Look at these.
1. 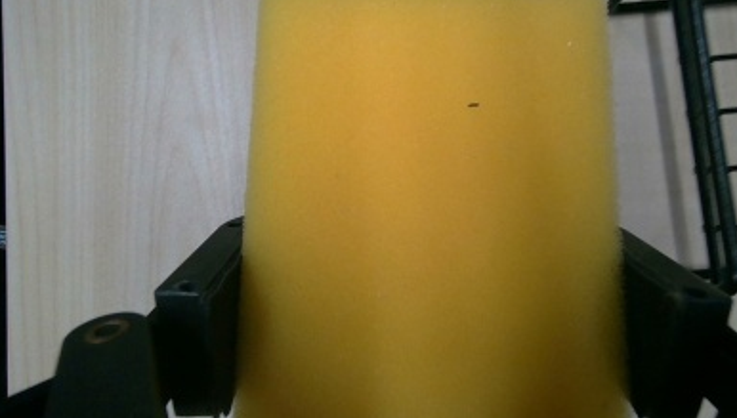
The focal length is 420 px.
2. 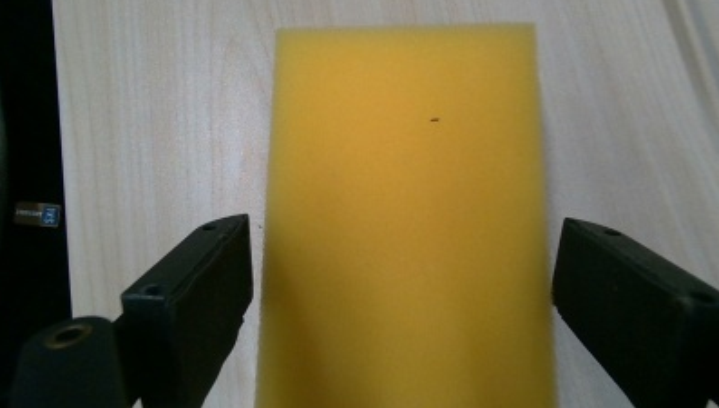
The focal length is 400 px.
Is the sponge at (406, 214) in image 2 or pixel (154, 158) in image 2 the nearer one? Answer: sponge at (406, 214) in image 2
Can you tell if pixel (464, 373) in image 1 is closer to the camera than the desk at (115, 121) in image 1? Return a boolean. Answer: True
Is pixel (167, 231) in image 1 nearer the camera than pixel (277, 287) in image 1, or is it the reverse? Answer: pixel (277, 287) in image 1
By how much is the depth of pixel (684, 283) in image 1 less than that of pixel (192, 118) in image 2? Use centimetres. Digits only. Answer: 8.1
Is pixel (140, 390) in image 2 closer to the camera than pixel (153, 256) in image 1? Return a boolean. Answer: True
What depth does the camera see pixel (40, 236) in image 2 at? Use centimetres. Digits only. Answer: 24.1
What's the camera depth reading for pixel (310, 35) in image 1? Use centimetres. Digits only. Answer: 6.9
